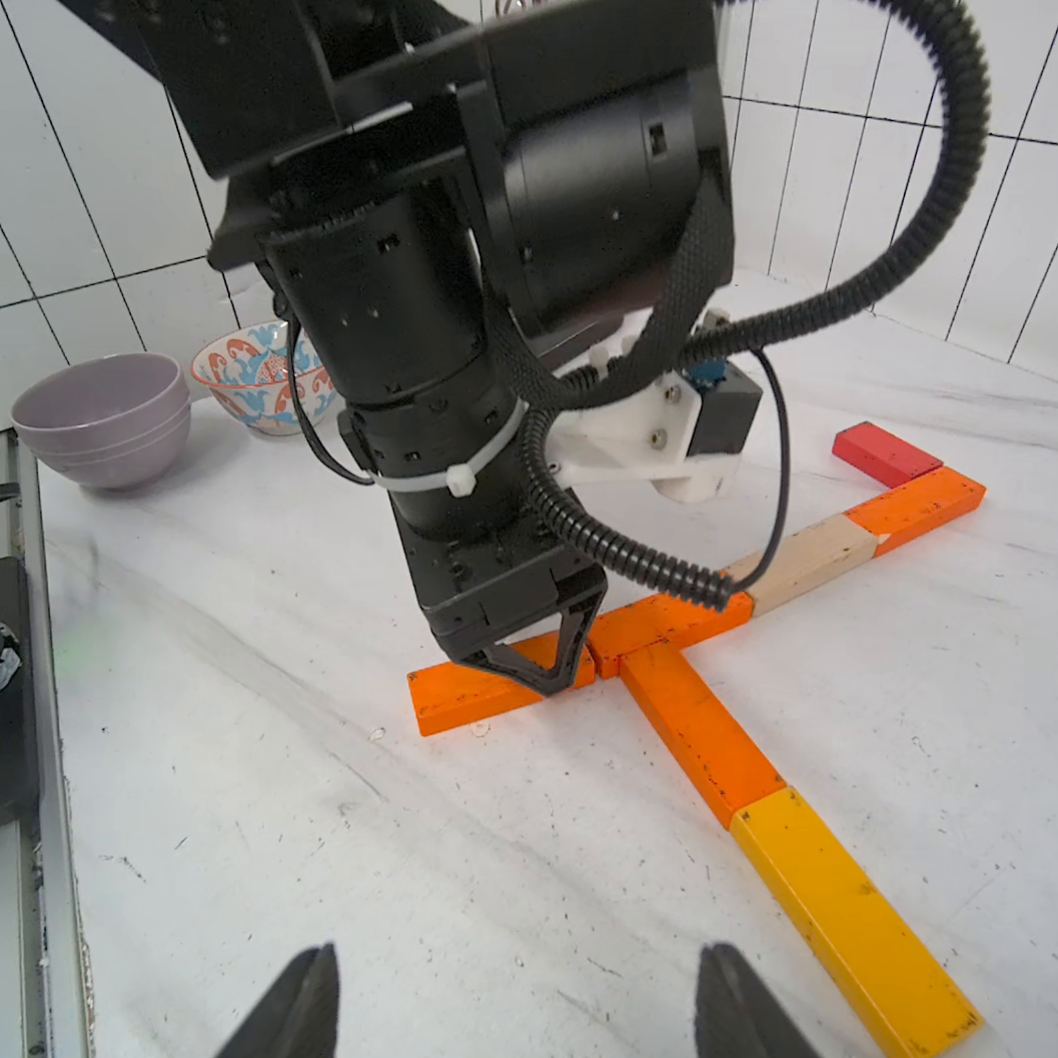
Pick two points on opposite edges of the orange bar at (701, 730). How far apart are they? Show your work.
Real size ≈ 8.6 cm
Edges: (643, 648), (752, 803)
Apparent size = √((752 − 643)² + (803 − 648)²) = 189 px
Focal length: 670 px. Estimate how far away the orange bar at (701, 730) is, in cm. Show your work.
Depth = focal length × real size / apparent size = 670 × 8.6 / 189 = 30.5 cm
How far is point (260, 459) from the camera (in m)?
0.52
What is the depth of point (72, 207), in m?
0.51
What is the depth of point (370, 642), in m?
0.37
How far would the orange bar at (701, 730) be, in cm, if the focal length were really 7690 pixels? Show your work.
Depth = focal length × real size / apparent size = 7690 × 8.6 / 189 = 349.9 cm
